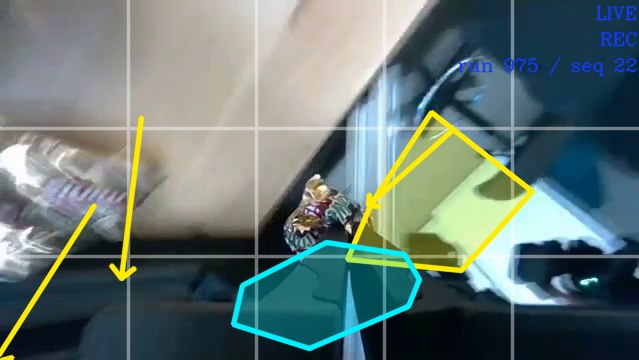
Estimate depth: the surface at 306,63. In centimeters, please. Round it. Approx. 12 cm
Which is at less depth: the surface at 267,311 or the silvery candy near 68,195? The surface at 267,311
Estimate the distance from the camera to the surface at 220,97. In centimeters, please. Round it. Approx. 12 cm
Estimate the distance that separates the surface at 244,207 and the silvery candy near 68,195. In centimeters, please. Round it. Approx. 8 cm
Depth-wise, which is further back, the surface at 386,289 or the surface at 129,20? The surface at 129,20
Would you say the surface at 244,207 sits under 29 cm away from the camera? Yep
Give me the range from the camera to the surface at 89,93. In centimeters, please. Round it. Approx. 9 cm
